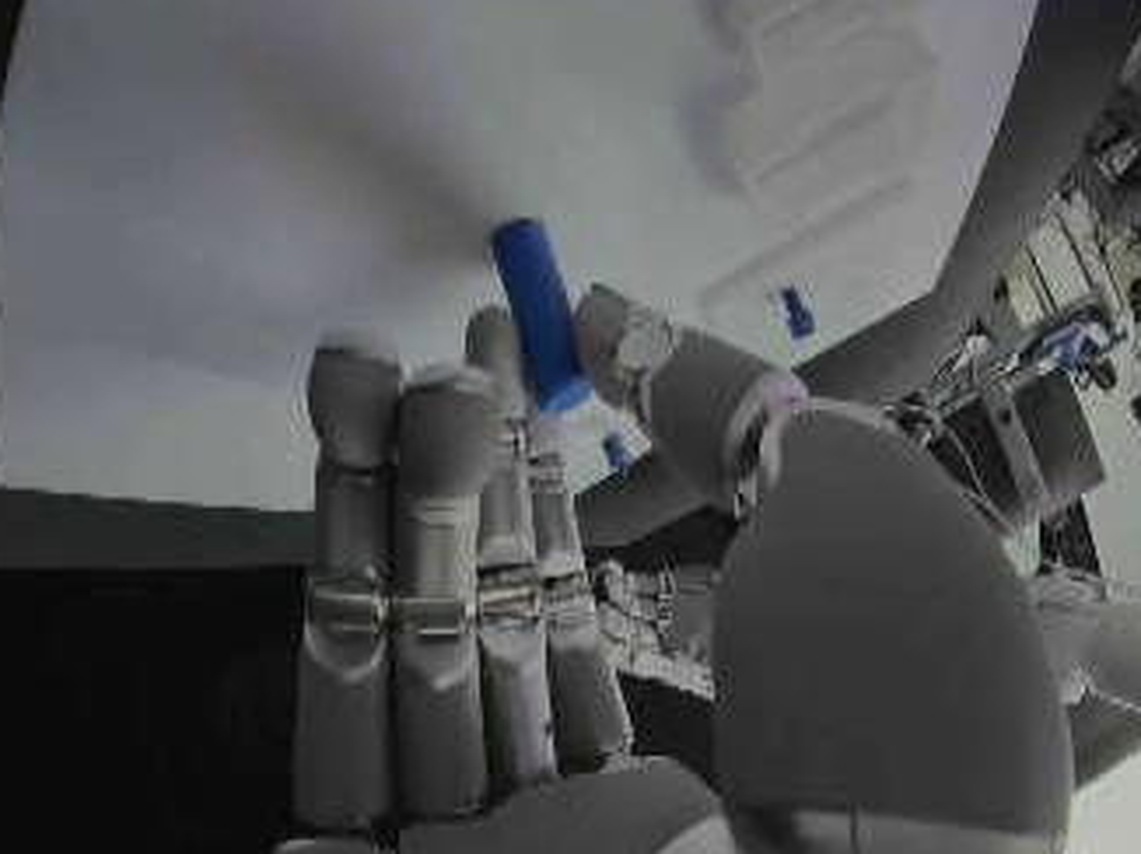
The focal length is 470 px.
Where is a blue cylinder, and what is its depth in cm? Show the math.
Location: (537, 299)
Edges: (516, 221), (566, 407)
Span in the image = √((566 − 516)² + (407 − 221)²) = 193 px
Real span ≈ 4.8 cm
Depth = focal length × real span / span in the image = 470 × 4.8 / 193 = 11.7 cm
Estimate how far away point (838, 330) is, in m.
0.308
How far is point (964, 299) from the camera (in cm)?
37.1
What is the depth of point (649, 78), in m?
0.106
